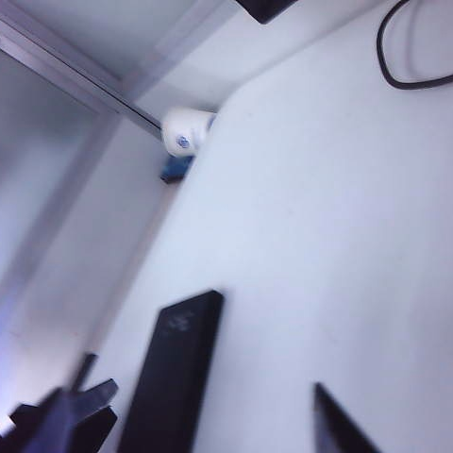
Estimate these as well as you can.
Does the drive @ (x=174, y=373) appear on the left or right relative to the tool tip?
left
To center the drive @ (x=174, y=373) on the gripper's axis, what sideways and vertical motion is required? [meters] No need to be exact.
left by 0.04, then down by 0.17
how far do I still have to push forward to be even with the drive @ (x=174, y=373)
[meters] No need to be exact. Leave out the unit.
0.14
